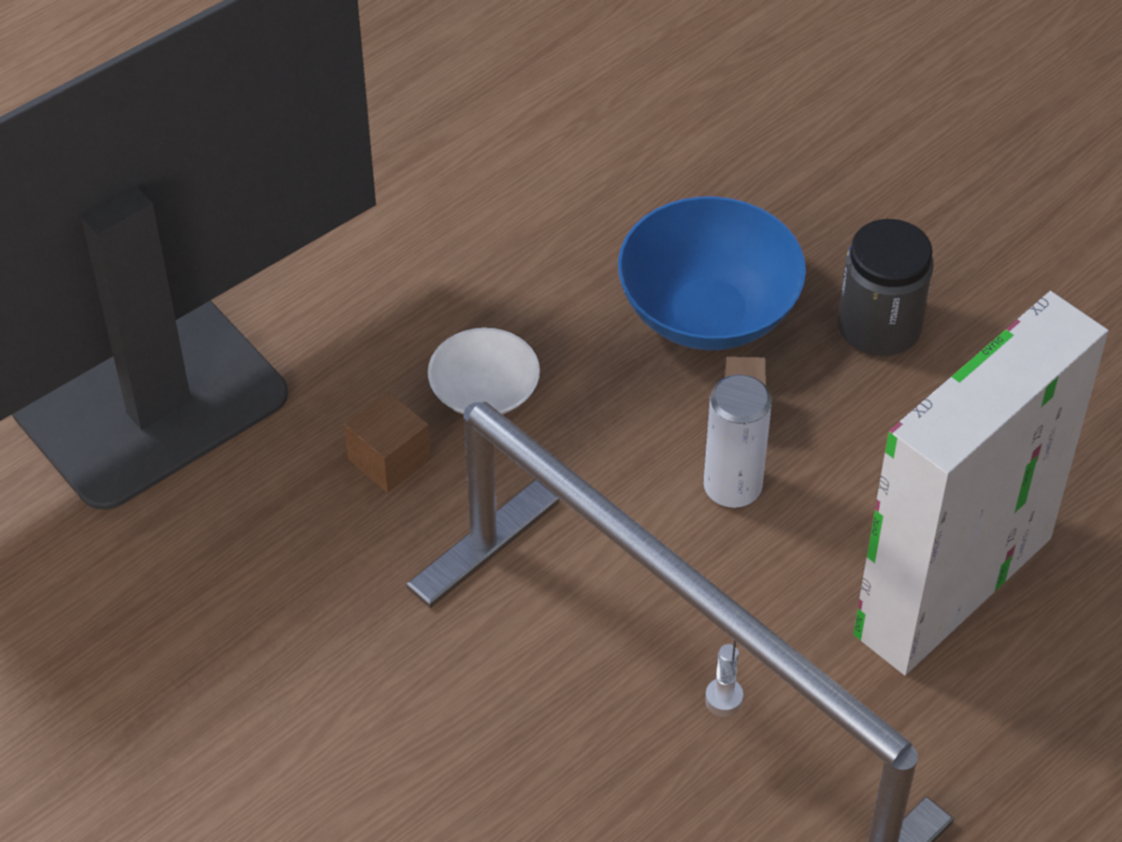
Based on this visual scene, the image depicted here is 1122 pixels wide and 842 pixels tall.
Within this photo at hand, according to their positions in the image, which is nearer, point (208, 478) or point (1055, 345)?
point (1055, 345)

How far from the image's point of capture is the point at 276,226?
2.23m

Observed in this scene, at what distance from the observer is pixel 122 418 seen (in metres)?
2.26

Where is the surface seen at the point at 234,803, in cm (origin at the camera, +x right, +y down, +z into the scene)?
(-27.1, 31.6, 203.0)

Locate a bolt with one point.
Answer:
(725, 686)

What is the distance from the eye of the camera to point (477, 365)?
7.563 ft

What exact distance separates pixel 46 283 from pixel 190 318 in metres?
0.27

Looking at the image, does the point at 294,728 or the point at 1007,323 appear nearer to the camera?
the point at 294,728

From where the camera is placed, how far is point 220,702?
208.8cm

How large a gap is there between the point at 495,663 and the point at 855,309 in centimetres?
48.4

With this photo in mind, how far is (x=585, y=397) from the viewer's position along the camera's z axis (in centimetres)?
228.7

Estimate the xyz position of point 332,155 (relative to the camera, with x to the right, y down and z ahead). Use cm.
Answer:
(-20.7, -24.0, 221.8)

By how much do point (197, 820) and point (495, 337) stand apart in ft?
1.81

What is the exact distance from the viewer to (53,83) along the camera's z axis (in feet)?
8.32

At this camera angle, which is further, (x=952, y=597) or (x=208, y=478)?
(x=208, y=478)

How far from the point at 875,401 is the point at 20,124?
0.83 meters

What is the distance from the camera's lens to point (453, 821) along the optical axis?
201.9 centimetres

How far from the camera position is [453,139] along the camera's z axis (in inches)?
97.95
